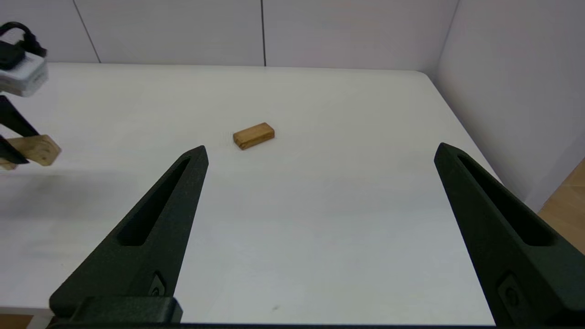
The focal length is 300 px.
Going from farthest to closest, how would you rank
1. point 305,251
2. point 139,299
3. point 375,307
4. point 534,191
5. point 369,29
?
point 369,29, point 534,191, point 305,251, point 375,307, point 139,299

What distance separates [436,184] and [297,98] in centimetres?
31.1

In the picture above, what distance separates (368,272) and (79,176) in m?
0.436

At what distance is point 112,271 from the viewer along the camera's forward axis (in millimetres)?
69

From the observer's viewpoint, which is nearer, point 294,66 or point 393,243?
point 393,243

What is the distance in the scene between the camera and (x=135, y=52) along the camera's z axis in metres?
0.686

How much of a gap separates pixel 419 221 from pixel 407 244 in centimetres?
4.5

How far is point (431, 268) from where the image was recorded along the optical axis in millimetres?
339

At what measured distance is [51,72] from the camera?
2.262ft

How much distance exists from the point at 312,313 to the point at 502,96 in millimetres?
480

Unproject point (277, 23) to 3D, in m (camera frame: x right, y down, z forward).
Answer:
(0.023, -0.332, 0.632)

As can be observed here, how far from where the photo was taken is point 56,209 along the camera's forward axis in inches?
15.63

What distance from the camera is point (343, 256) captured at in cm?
35.1

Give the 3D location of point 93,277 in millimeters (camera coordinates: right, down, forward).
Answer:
(-42, 25, 68)

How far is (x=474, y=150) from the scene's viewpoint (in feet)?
1.621

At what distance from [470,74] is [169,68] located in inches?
25.82

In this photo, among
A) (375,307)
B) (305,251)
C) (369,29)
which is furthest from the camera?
(369,29)

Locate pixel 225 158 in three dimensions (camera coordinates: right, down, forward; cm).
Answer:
(-6.7, -2.6, 47.3)

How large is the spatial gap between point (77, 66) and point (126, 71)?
0.469ft

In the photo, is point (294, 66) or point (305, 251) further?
point (294, 66)

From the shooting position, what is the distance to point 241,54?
26.83 inches

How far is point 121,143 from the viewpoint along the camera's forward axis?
49.9cm

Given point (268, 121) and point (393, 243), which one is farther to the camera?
point (268, 121)
